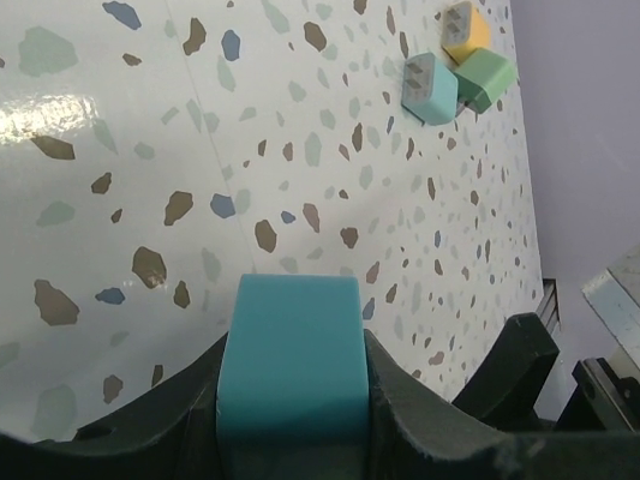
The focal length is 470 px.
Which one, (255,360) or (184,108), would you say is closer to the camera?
(255,360)

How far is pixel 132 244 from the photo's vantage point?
198 mm

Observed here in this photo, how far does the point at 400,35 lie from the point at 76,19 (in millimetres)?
256

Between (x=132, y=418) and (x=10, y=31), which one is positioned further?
(x=10, y=31)

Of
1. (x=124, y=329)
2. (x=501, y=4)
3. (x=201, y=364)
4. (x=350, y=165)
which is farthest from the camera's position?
(x=501, y=4)

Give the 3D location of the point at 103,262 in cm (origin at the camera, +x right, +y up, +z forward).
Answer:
(-8.7, -0.9, 18.8)

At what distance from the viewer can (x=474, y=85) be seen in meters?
0.406

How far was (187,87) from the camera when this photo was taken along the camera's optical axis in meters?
0.220

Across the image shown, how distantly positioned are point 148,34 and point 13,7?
51 mm

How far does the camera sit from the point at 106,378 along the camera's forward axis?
18.7 centimetres

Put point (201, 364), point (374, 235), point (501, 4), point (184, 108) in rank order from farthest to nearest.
point (501, 4)
point (374, 235)
point (184, 108)
point (201, 364)

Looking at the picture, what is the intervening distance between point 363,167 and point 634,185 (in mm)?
469

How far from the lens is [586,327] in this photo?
0.721 m

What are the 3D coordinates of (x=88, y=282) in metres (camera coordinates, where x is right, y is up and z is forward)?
(-0.091, -0.017, 0.183)

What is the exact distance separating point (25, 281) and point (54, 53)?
0.084m

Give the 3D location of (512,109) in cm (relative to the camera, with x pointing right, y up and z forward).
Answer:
(23.9, 16.2, 58.0)

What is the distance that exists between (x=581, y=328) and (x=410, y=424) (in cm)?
77.3

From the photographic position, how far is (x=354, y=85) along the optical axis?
1.055ft

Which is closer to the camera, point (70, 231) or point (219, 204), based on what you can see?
point (70, 231)

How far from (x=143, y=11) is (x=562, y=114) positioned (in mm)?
577

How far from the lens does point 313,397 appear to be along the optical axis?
0.303ft

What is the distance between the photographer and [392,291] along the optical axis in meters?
0.358

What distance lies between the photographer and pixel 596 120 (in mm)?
596
